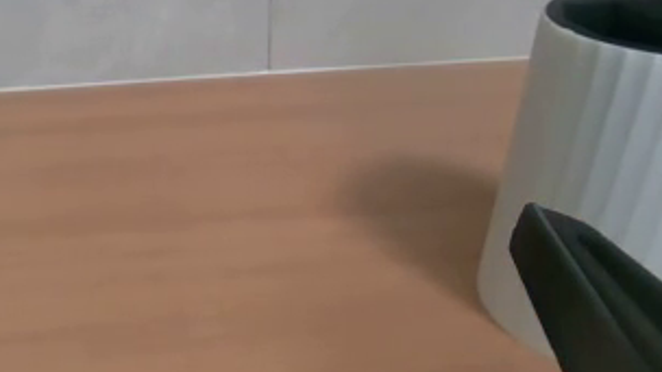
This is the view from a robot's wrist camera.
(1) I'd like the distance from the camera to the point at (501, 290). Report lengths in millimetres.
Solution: The point at (501, 290) sits about 471 millimetres away.
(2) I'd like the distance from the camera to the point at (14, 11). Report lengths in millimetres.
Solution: The point at (14, 11) sits about 762 millimetres away.
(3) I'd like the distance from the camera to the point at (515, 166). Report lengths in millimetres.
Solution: The point at (515, 166) sits about 449 millimetres away.
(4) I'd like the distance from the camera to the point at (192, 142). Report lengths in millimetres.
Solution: The point at (192, 142) sits about 692 millimetres away.
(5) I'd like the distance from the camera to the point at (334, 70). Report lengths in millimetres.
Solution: The point at (334, 70) sits about 896 millimetres away.
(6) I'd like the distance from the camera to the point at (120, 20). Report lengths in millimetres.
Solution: The point at (120, 20) sits about 802 millimetres away.
